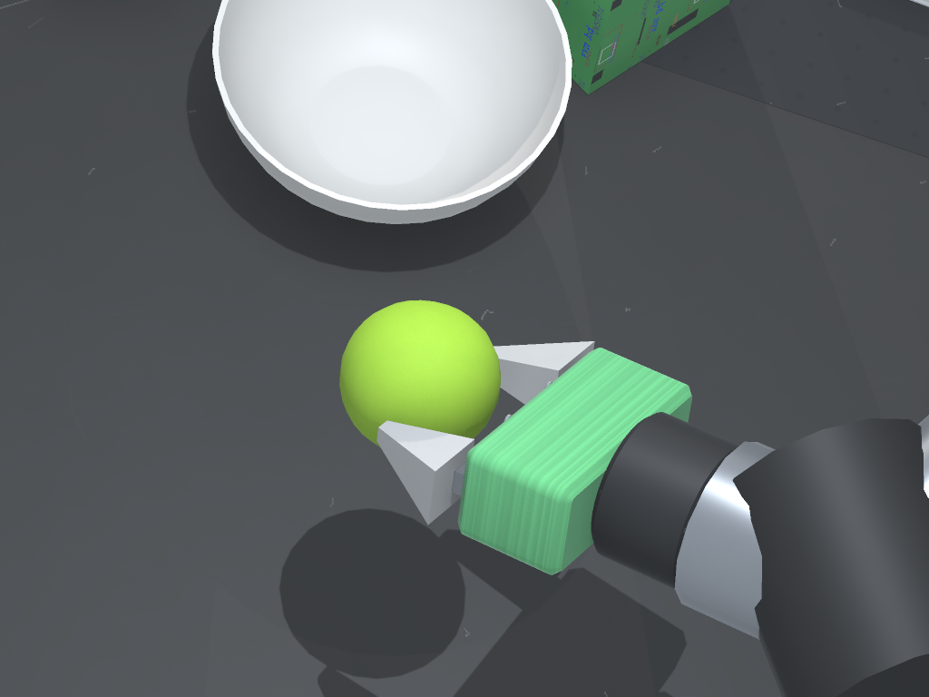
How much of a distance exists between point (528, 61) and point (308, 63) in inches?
4.43

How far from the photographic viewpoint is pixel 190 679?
1766mm

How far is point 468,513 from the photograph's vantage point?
161.1cm

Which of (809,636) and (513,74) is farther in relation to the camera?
(513,74)

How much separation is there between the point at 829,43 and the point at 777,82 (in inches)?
1.53

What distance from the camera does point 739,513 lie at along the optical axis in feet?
5.159

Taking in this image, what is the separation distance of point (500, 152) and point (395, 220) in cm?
8.7

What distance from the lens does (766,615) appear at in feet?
5.139

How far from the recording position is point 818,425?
6.146 ft

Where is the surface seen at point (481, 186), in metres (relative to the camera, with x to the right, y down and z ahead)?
(0.008, -0.080, 1.890)

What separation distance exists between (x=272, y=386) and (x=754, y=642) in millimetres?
262

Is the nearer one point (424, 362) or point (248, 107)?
point (424, 362)

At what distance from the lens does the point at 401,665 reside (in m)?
1.782

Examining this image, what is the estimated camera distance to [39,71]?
1.922 m

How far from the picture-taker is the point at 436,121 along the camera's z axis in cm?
193.0

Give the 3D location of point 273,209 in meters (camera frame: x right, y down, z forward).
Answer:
(-0.095, -0.069, 1.898)

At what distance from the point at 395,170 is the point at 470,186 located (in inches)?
1.63

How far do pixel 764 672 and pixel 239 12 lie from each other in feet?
1.367

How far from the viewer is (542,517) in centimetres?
159.0

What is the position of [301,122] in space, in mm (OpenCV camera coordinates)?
(-82, -113, 1919)
